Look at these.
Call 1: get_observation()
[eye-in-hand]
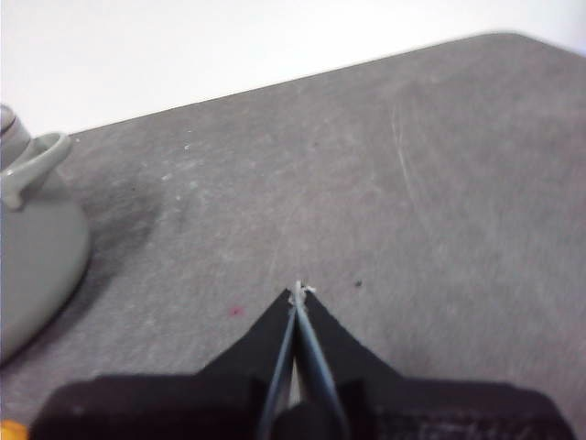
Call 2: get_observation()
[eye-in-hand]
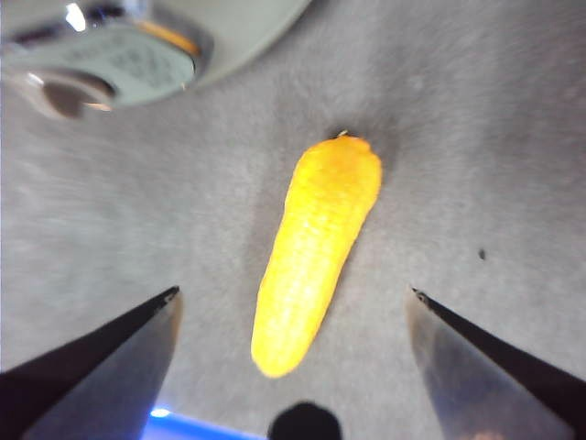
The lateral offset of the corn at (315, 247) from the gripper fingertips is 0.7 centimetres right.
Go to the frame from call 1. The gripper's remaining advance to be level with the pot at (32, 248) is 16.4 centimetres.
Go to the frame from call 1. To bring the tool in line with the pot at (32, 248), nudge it left.
